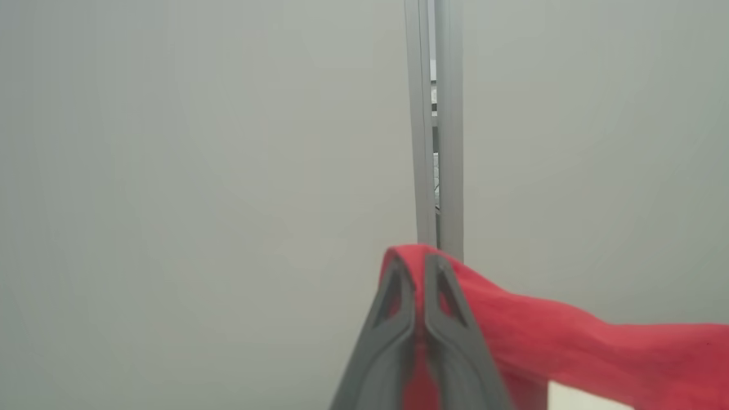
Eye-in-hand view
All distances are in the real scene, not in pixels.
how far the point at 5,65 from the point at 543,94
Approximately 66.3 centimetres.
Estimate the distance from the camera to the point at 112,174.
Approximately 53.0 centimetres.
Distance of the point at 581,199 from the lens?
Approximately 61.6 centimetres.
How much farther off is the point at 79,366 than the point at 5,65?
Approximately 10.3 centimetres.
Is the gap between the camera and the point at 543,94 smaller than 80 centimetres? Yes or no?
Yes.
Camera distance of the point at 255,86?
Approximately 52.1 centimetres.
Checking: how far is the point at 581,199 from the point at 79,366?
Approximately 77.2 centimetres.
